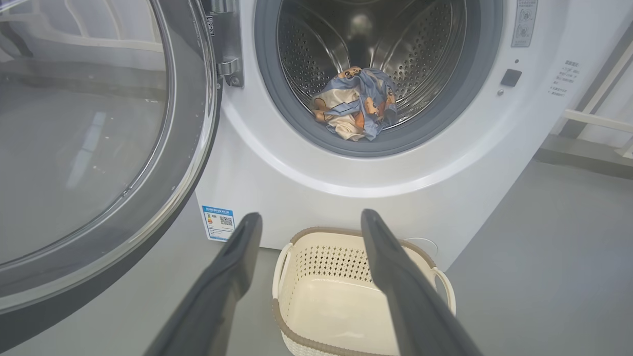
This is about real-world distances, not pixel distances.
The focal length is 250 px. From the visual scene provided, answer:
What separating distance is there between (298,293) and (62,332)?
415mm

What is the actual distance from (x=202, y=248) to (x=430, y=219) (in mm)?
495

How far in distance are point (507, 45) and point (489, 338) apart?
1.712 feet

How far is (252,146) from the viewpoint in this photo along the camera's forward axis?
40.7 centimetres

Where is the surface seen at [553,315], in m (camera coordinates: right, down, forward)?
(0.526, 0.304, 0.523)

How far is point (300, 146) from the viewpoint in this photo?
0.420m

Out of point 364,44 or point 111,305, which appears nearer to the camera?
point 111,305

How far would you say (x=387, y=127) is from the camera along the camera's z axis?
42.6 cm

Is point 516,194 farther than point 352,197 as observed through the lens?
Yes

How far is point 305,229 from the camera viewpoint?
47.6 centimetres

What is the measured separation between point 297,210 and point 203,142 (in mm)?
282

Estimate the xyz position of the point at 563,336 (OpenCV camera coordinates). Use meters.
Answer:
(0.514, 0.330, 0.485)

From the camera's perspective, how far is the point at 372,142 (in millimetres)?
418

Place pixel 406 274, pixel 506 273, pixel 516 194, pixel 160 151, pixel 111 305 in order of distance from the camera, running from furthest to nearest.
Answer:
pixel 516 194
pixel 506 273
pixel 111 305
pixel 160 151
pixel 406 274

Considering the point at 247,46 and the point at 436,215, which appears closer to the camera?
the point at 247,46

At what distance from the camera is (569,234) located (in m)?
0.742

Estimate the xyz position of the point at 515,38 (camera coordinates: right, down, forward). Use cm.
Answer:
(25.2, -17.7, 29.8)

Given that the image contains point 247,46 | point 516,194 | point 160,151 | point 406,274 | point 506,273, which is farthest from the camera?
point 516,194

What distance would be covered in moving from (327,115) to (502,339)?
552 mm

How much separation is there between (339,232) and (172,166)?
0.333 m

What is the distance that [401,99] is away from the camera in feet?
1.481

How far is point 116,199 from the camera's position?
0.763 feet

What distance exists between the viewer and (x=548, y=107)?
330 mm
